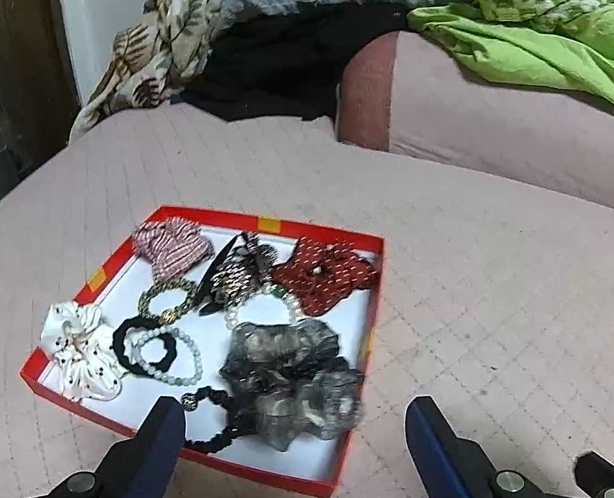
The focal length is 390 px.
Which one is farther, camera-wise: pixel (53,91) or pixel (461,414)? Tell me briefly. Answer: Pixel (53,91), by depth.
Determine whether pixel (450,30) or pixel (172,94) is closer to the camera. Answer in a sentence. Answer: That would be pixel (450,30).
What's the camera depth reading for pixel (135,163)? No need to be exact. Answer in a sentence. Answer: That's 607 millimetres.
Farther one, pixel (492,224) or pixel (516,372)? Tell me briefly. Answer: Pixel (492,224), I'd say.
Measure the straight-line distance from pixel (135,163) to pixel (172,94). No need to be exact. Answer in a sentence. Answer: That's roughly 294 millimetres.
